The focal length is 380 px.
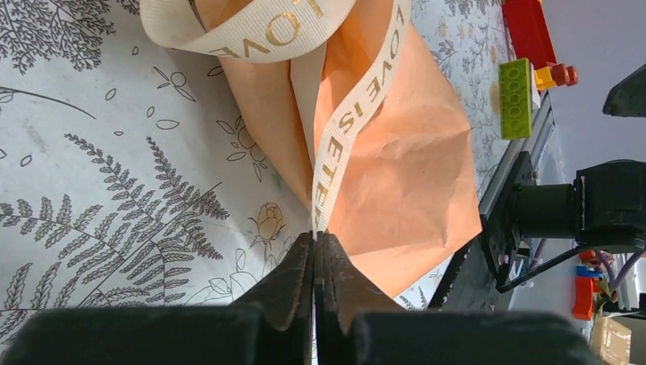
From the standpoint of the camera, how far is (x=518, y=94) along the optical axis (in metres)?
0.46

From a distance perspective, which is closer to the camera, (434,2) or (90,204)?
(90,204)

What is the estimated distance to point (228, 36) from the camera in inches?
4.74

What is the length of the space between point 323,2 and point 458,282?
29.9 centimetres

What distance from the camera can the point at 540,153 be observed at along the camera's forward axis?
1.924 feet

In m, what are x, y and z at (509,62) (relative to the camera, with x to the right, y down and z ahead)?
(0.231, -0.148, 0.472)

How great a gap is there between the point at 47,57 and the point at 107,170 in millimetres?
42

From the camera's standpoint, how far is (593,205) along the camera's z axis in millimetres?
374

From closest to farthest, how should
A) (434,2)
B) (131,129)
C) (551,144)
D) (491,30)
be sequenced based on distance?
(131,129), (434,2), (491,30), (551,144)

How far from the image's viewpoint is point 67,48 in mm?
136

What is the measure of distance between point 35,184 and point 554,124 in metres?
0.76

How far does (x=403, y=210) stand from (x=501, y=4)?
443 mm

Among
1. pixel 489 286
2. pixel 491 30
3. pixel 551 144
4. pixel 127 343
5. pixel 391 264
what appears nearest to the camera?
pixel 127 343

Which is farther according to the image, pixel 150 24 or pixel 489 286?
pixel 489 286

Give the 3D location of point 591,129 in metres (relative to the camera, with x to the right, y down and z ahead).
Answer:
(0.463, -0.092, 0.653)

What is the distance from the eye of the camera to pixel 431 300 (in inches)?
12.50

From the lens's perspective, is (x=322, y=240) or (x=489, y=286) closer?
(x=322, y=240)

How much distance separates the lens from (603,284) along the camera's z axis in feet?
2.43

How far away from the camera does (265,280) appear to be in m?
0.09

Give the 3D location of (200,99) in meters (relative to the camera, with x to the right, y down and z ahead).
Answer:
(-0.055, -0.037, 0.173)

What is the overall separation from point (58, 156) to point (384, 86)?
0.12m

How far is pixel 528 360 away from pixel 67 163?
149 millimetres

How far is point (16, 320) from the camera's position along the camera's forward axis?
119 millimetres
